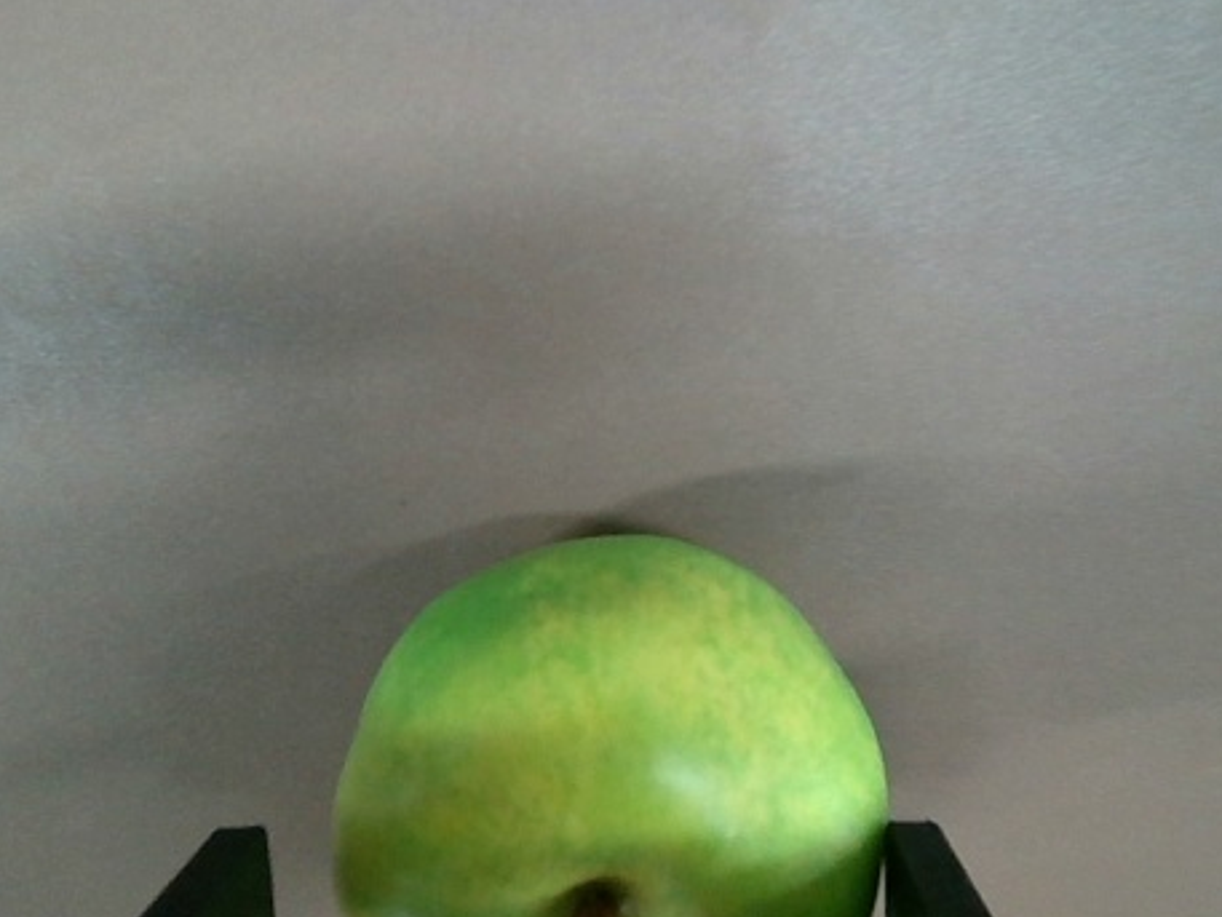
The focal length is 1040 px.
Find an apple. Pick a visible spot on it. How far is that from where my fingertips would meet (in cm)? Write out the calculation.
Where the fingertips would meet: pixel (577, 843), depth: about 16.4 cm
Apple: pixel (613, 795), depth: about 13.0 cm
Ahead = object depth - fingertip depth = 13.0 - 16.4 = -3.4 cm
Right of the fingertips: about 0.7 cm
Down from the fingertips: about -1.8 cm
Total distance = sqrt(ahead^2 + right^2 + down^2) = sqrt((-3.4)^2 + 0.7^2 + (-1.8)^2) = 3.9 cm
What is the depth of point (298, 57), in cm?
17.1
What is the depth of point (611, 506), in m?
0.19
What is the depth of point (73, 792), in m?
0.20
